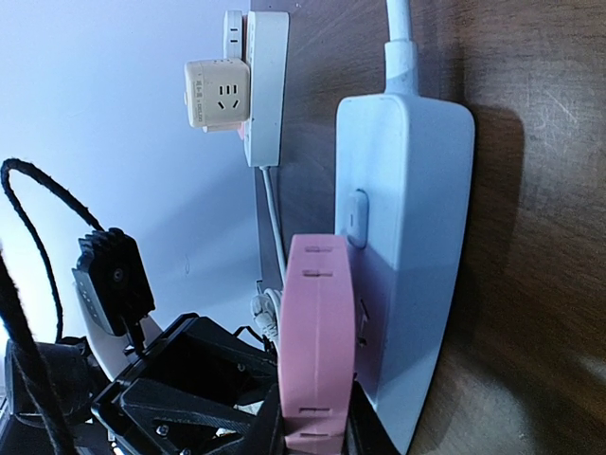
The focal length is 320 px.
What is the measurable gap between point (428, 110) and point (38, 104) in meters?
0.654

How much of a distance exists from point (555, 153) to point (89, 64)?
2.097 ft

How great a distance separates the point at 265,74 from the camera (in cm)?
26.8

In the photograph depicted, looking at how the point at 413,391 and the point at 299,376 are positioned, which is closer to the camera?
the point at 299,376

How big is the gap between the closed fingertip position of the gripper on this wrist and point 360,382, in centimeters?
2.2

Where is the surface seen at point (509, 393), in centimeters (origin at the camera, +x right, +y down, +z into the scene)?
(5.9, 4.9, 7.2)

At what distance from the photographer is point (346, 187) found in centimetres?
10.6

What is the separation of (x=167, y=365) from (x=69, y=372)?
8.9 cm

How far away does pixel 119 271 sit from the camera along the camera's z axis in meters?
0.147

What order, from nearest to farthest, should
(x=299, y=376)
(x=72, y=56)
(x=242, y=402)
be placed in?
(x=299, y=376) < (x=242, y=402) < (x=72, y=56)

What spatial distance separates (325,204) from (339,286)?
141mm

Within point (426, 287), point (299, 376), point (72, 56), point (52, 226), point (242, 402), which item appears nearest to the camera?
point (299, 376)

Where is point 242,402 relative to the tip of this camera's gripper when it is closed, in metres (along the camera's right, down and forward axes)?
(-0.044, 0.060, 0.093)

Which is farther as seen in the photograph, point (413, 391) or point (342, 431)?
point (413, 391)

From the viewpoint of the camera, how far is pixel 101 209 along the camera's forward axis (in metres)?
0.506

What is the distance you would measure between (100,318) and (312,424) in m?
0.132

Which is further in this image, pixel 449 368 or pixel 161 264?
pixel 161 264

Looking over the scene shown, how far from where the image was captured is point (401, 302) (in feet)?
0.277

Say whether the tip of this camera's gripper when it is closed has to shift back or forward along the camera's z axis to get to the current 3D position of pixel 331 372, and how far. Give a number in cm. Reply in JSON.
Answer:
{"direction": "back", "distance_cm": 2.7}

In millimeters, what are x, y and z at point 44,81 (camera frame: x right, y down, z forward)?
(-479, -263, 407)

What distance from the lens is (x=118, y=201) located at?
1.681 ft

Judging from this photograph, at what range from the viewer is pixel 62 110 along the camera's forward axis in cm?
43.5

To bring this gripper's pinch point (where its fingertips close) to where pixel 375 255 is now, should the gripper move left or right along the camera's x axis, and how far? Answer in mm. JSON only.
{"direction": "right", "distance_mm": 18}

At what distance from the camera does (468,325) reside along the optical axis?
0.091 m

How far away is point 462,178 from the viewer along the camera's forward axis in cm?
7.8

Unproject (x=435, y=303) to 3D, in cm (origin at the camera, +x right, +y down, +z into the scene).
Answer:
(3.8, 2.3, 8.9)

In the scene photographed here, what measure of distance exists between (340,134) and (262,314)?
277 millimetres
